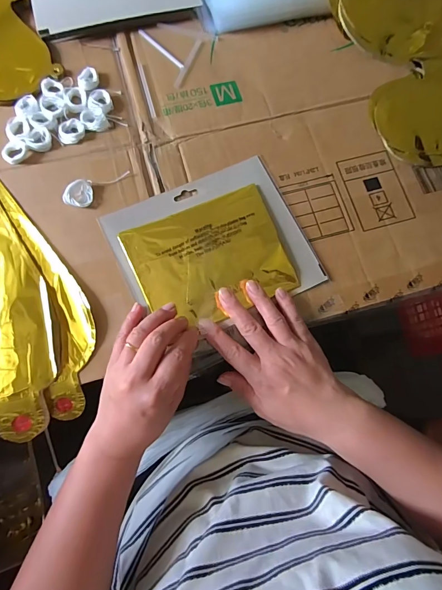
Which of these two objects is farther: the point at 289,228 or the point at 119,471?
the point at 289,228

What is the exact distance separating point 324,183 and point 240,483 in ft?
1.104

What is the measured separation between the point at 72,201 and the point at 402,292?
372 millimetres

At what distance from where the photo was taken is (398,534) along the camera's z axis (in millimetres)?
254

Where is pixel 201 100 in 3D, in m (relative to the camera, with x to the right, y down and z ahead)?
(-0.025, -0.241, 0.423)

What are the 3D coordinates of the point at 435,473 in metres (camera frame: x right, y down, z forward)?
(0.184, 0.153, 0.307)

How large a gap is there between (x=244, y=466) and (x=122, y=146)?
1.272ft

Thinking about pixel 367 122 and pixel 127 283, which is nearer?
pixel 127 283

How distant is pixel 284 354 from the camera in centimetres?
33.3

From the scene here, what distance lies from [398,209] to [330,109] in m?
0.150

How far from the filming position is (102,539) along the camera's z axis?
29.5cm

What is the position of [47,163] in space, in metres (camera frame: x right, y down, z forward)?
(-0.200, -0.152, 0.389)

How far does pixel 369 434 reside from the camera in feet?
1.034

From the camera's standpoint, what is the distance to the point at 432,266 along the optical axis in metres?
0.394

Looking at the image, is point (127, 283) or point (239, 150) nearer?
point (127, 283)

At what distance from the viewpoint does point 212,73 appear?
0.434 m

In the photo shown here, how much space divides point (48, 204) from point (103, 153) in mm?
87

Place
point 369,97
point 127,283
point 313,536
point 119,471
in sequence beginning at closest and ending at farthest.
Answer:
point 313,536 < point 119,471 < point 127,283 < point 369,97

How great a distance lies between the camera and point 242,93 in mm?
429

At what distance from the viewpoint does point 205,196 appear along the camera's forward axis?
387 millimetres

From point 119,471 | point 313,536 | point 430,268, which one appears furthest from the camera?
point 430,268

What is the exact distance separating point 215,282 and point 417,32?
17.09 inches

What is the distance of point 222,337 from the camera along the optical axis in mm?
341
